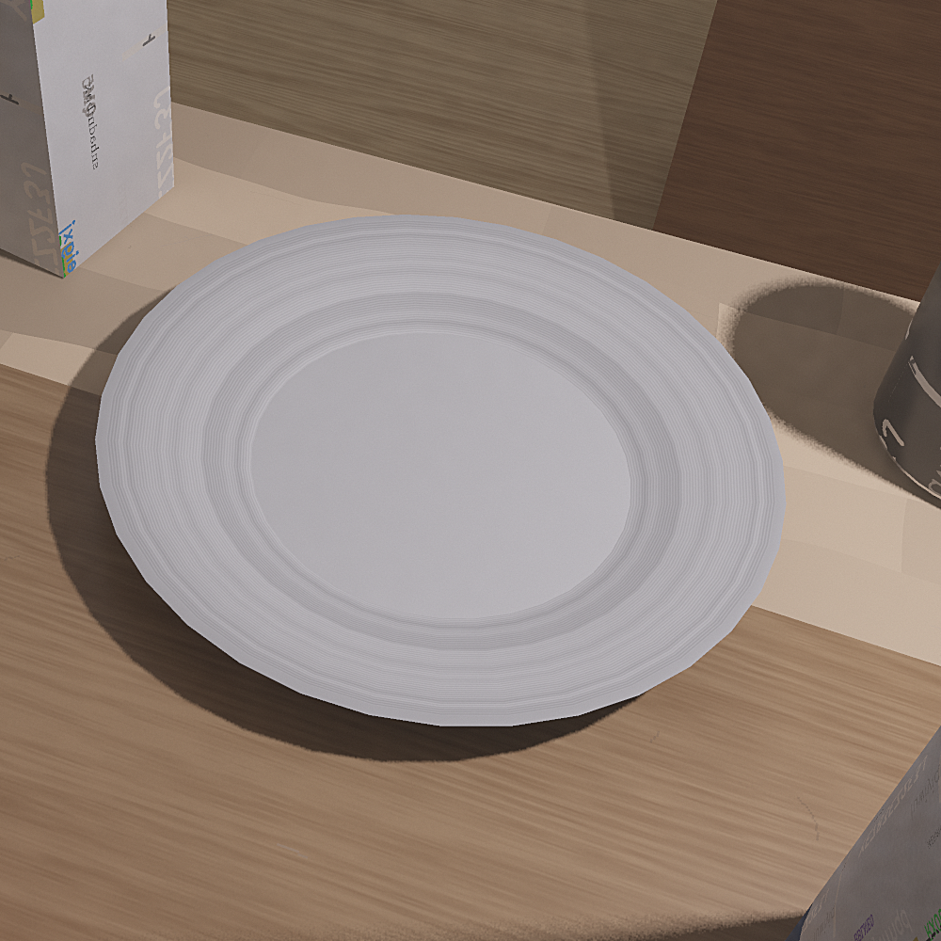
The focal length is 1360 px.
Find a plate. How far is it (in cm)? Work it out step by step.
Location: (440, 470)
Edge pixels: (99, 417), (782, 523)
Apparent size = √((782 − 99)² + (523 − 417)²) = 691 px
Actual size ≈ 20.3 cm
Depth = focal length × actual size ÷ apparent size = 1360 × 20.3 ÷ 691 = 40.0 cm
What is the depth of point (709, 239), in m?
1.602
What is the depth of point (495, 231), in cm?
47.7
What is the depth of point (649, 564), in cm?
39.8
